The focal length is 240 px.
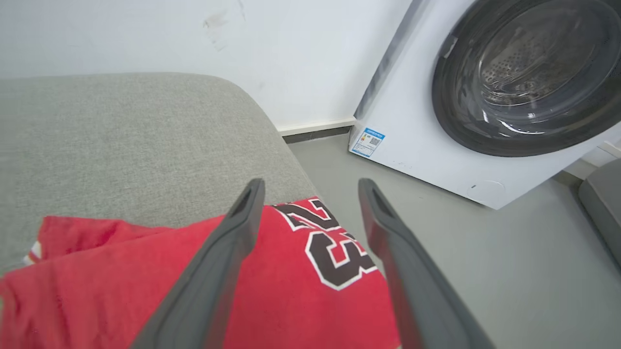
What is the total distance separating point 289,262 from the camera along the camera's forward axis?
153 millimetres

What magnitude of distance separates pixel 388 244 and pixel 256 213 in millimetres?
50

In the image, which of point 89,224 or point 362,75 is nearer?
point 89,224

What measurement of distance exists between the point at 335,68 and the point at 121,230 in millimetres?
618

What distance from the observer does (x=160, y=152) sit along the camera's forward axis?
0.222 m

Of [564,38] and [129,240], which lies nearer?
[129,240]

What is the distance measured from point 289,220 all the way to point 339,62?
1.853 feet

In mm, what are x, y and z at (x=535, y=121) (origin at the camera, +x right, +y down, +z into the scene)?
(584, -131, 593)

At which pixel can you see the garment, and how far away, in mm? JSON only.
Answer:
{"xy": [290, 271], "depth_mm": 149}

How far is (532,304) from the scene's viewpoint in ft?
2.043

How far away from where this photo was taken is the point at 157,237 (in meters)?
0.138

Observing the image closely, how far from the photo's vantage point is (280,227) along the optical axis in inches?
6.75

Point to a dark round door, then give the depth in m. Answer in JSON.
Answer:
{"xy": [524, 78], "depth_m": 0.550}

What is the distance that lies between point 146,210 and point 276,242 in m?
0.107

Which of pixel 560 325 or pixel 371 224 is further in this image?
pixel 560 325

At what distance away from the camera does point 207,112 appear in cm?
28.8

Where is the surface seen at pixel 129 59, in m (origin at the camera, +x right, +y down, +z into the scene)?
(-0.316, -0.198, 0.406)

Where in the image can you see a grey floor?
[436, 232]

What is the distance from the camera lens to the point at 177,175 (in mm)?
211

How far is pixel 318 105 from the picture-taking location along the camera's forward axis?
28.00 inches
